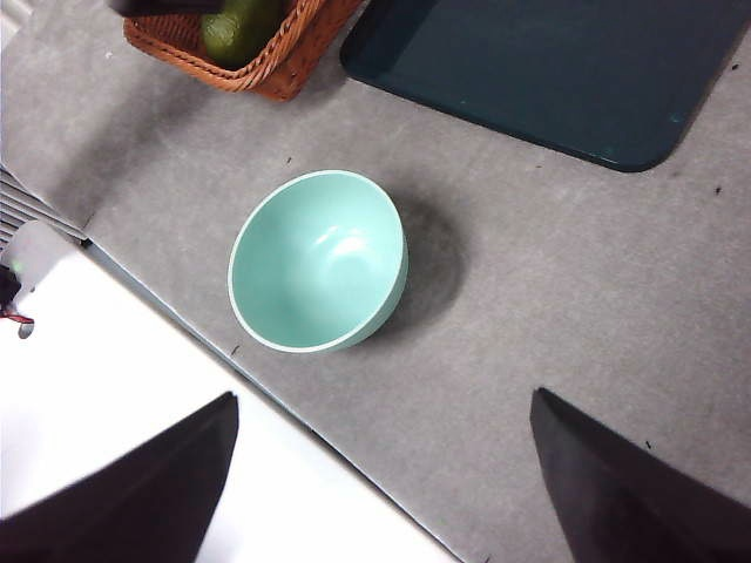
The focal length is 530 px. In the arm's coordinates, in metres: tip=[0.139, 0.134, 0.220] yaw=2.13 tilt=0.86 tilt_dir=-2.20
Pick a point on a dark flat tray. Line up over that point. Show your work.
Dark flat tray: at (552, 60)
Where the gripper would land: (527, 468)
Error right in the image ≈ 0.044 m
Error up in the image ≈ 0.265 m
Image right, in the arm's axes = (cos(yaw), sin(yaw)) = (cos(2.13), sin(2.13)) = (-0.531, 0.848)
Image up, in the arm's axes = (-sin(yaw), cos(yaw)) = (-0.848, -0.531)
Move = error right × image right + error up × image up = 0.044 × (-0.531, 0.848) + 0.265 × (-0.848, -0.531) = (-0.248, -0.103) m
Goal = tip + move = (0.139, 0.134) + (-0.248, -0.103) = (-0.109, 0.031) m
Length of the move = √((-0.248)² + (-0.103)²) = 0.269 m
Lined up to begin with (within 0.02 m)? 0.269 ≥ 0.02, so no
